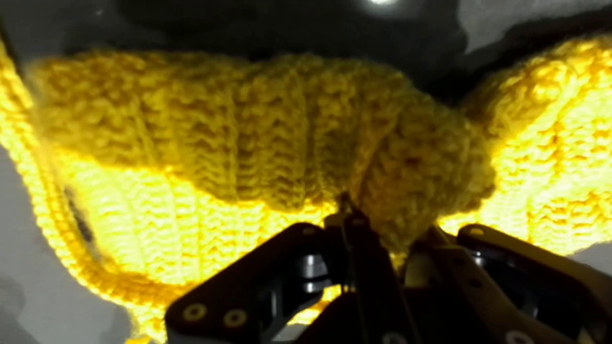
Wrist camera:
Q: distance from camera to the point at (261, 39)?
A: 126 millimeters
Q: Distance between the point at (75, 48) and the point at (299, 159) please
A: 88 millimeters
Q: Between the point at (75, 48) and the point at (238, 263), which is nearer the lens?
A: the point at (238, 263)
Q: Could you estimate how far the point at (260, 61) is from the camera?
A: 129 millimeters
Q: How far does the point at (46, 263) lie from the point of view of this shot?
A: 186 millimeters
